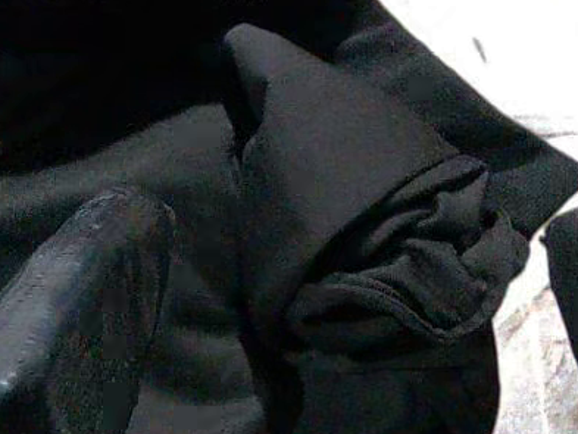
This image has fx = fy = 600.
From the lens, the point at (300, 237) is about 7 inches away.
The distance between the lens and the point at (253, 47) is 8 inches.
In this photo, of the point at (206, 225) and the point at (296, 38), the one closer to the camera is the point at (206, 225).
